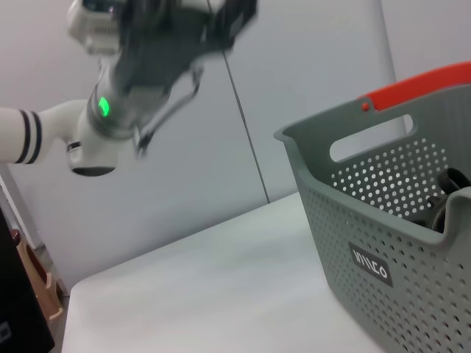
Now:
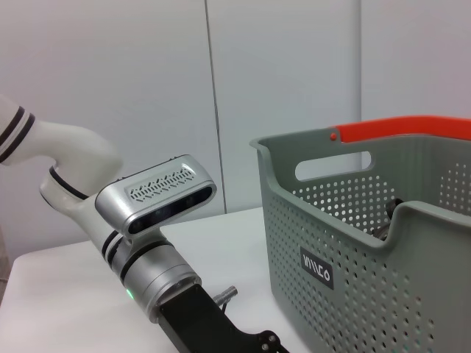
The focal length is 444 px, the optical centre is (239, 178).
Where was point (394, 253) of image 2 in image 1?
[456, 247]
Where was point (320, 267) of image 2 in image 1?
[374, 263]
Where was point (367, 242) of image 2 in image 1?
[422, 238]
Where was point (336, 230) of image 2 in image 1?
[384, 226]
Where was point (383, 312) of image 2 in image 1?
[454, 311]
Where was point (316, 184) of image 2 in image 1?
[355, 162]
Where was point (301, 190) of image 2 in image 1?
[340, 172]
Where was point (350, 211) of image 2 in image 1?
[399, 183]
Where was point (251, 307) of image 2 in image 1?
[310, 305]
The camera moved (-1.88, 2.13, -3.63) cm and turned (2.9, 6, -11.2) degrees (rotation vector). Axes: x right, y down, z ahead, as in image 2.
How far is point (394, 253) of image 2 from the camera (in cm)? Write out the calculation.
Match in image 1: (456, 247)
Lens distortion: small
Corrected for the turn = (456, 247) rotated by (-2.9, -6, 11.2) degrees = (385, 302)
Parallax in y = 302 - 253 = 49 px
Pixels from centre = 302 - 178 = 124 px
Depth = (focal length * move down - pixels from centre * move ahead) / parallax = (444 * 2.13 - 124 * (-3.63)) / 49 = (945.72 - (-450.12)) / 49 = 1395.84 / 49 = 28.5 cm
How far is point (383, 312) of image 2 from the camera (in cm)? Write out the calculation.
Match in image 1: (454, 311)
Lens distortion: small
Corrected for the turn = (454, 311) rotated by (-2.9, -6, 11.2) degrees = (372, 364)
Parallax in y = 364 - 312 = 52 px
Pixels from centre = 364 - 178 = 186 px
Depth = (focal length * move down - pixels from centre * move ahead) / parallax = (444 * 2.13 - 186 * (-3.63)) / 52 = (945.72 - (-675.18)) / 52 = 1620.9 / 52 = 31.2 cm
